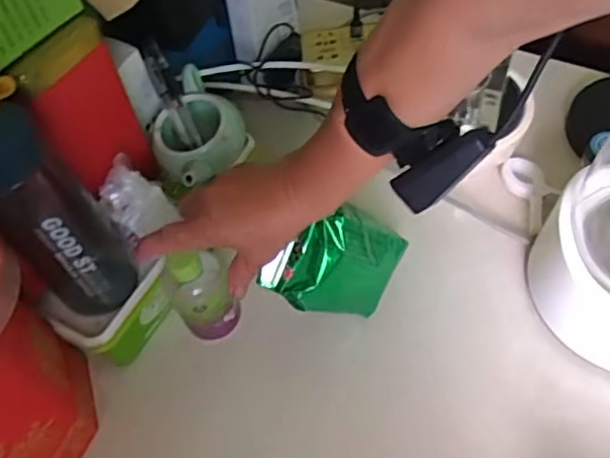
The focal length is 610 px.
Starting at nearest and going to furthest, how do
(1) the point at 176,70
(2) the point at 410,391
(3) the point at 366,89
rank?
1. (3) the point at 366,89
2. (2) the point at 410,391
3. (1) the point at 176,70

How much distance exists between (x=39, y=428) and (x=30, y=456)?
0.065ft

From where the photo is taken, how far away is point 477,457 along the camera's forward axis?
0.50 meters

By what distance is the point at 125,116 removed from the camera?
0.57 meters

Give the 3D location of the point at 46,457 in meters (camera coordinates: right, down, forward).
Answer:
(-0.196, 0.173, 0.495)

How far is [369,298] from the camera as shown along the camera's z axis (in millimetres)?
544

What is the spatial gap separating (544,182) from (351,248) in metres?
0.23

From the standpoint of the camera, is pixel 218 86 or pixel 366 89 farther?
pixel 218 86

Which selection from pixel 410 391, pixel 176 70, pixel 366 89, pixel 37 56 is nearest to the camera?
pixel 366 89

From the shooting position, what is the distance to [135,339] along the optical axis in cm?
57.6

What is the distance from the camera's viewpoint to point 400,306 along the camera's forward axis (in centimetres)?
56.3

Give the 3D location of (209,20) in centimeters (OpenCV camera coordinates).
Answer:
(-10.1, -22.0, 64.3)

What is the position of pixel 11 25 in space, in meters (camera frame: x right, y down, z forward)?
(-0.206, -0.144, 0.438)

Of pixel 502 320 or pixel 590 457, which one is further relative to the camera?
pixel 502 320

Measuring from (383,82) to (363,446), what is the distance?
30.8cm

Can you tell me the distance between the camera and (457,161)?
15.05 inches

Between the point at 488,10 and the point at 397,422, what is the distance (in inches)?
13.87

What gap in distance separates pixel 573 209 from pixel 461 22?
0.25m

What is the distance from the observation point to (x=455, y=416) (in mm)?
516

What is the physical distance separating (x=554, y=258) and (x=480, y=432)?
159 millimetres

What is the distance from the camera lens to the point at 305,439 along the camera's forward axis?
1.724 ft

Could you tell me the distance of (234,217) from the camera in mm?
458

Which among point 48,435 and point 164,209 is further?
point 164,209
